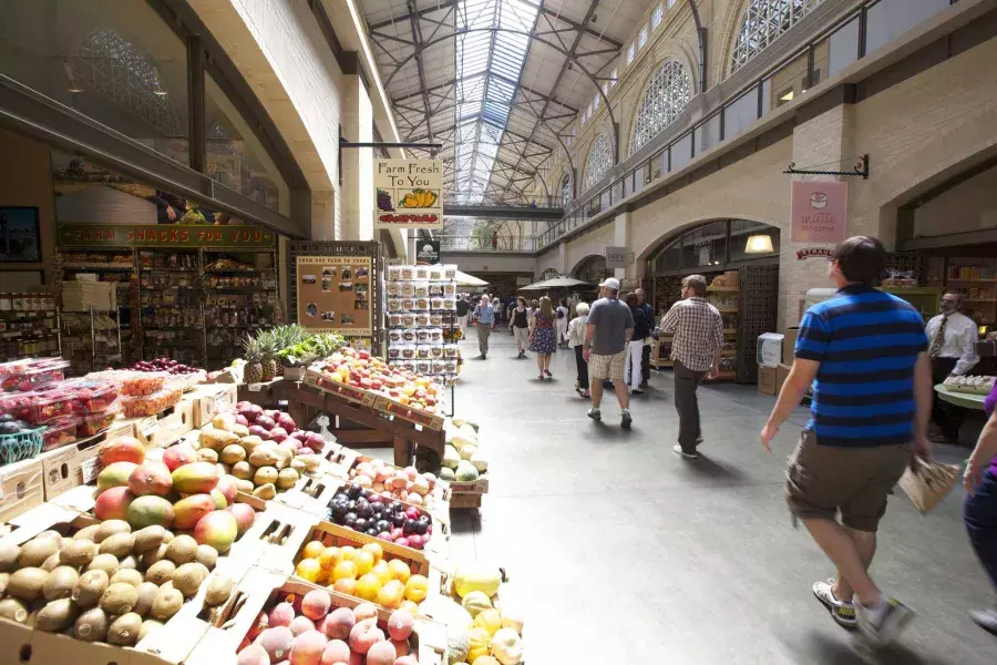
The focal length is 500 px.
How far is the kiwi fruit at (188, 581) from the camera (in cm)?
147.9
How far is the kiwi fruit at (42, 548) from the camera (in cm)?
142.6
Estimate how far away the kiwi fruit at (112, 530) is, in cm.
157.8
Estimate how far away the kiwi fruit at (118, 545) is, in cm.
150.3
